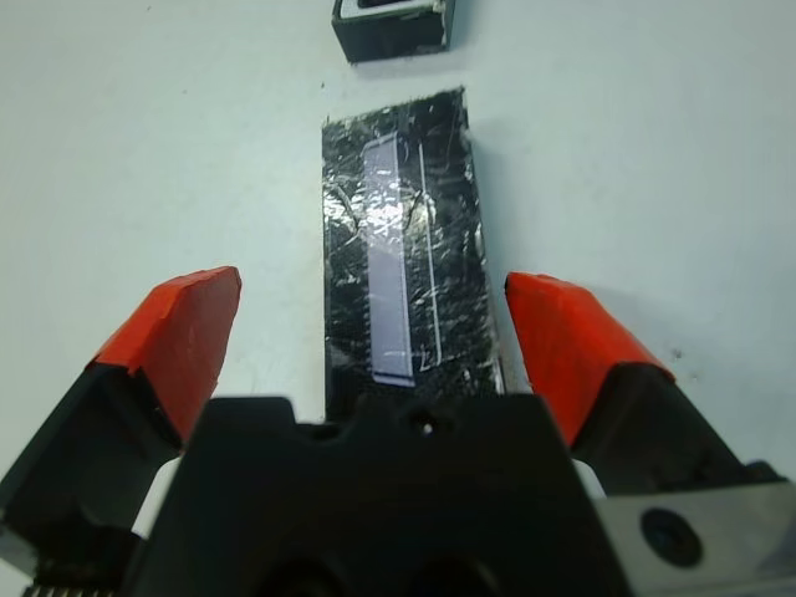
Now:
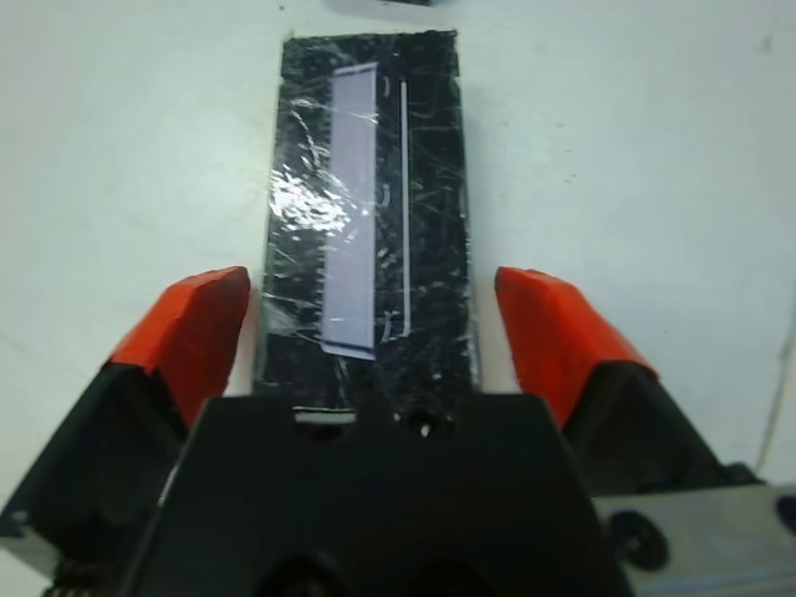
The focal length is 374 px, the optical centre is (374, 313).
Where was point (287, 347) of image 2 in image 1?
[347, 380]
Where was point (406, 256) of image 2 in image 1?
[433, 296]
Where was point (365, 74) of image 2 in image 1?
[387, 143]
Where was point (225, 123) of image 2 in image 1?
[289, 198]
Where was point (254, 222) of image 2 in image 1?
[316, 278]
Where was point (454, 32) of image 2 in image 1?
[461, 89]
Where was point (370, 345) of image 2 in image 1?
[410, 374]
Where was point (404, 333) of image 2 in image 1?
[438, 362]
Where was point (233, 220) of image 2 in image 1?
[301, 276]
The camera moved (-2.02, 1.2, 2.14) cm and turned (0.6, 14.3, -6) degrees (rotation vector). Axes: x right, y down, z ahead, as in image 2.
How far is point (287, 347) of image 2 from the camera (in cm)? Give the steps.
Match in image 1: (347, 380)
Lens distortion: small
With the camera's turn undone = (347, 380) rotated by (-0.6, -14.3, 6) degrees = (242, 379)
Shift in x = 242 - 287 = -45 px
Pixels from centre = 242 - 374 = -132 px
Depth = (focal length · move right - pixels from centre · move ahead) / shift = (374 · (-2.02) - (-132) · 2.14) / (-45) = (-755.48 - (-282.48)) / (-45) = -473 / (-45) = 10.5 cm
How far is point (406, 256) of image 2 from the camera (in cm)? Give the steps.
Match in image 1: (433, 296)
Lens distortion: small
With the camera's turn undone = (433, 296) rotated by (-0.6, -14.3, 6) degrees = (340, 301)
Shift in x = 340 - 406 = -66 px
Pixels from centre = 340 - 374 = -34 px
Depth = (focal length · move right - pixels from centre · move ahead) / shift = (374 · (-2.02) - (-34) · 2.14) / (-66) = (-755.48 - (-72.76)) / (-66) = -682.72 / (-66) = 10.3 cm
